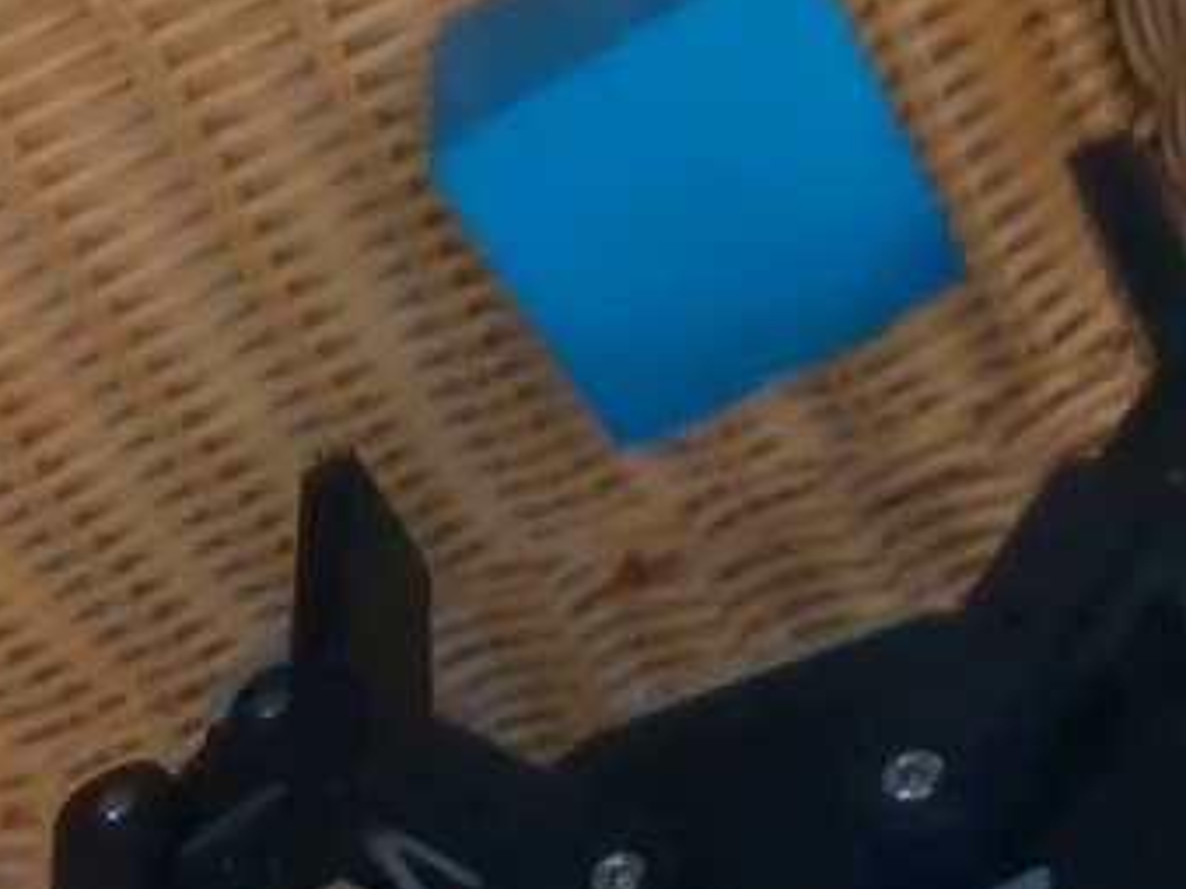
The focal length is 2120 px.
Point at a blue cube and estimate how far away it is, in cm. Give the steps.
Pixel: (690, 148)
Endpoints: (483, 258), (865, 52)
Apparent size = sqrt((865 - 483)^2 + (258 - 52)^2) = 434 px
True size: about 5.1 cm
Depth = focal length * true size / apparent size = 2120 * 5.1 / 434 = 24.9 cm
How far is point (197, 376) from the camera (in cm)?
33.4
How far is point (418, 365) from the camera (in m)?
0.331
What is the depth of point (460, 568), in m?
0.351
